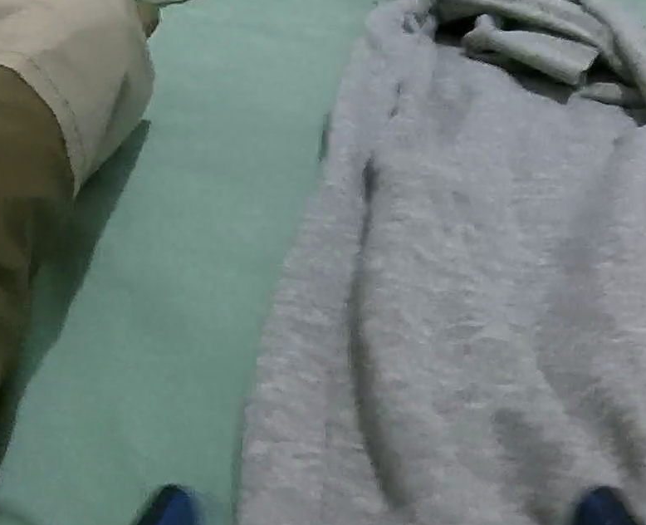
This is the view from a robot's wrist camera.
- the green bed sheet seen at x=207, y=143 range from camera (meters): 0.229
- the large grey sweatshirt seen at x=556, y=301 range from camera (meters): 0.161
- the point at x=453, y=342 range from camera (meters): 0.138
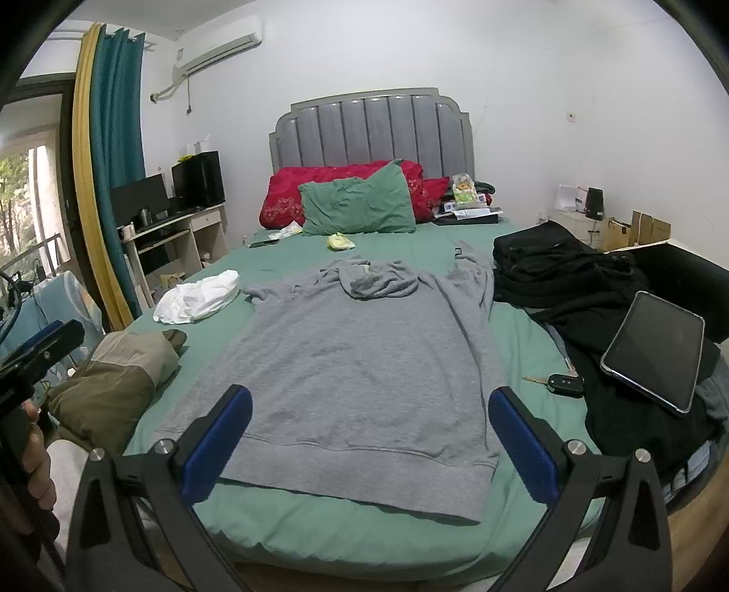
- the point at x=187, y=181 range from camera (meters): 1.867
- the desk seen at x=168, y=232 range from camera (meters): 1.709
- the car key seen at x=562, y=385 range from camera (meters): 0.354
